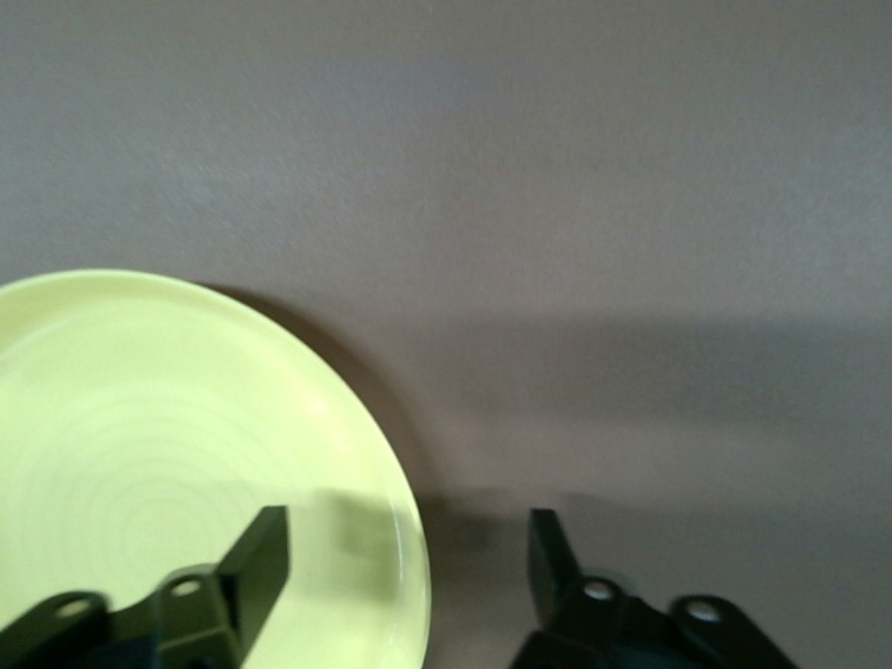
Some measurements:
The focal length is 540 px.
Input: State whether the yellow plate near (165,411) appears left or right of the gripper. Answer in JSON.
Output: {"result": "left"}
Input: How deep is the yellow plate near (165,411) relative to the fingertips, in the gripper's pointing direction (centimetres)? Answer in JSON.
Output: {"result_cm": 1.0}
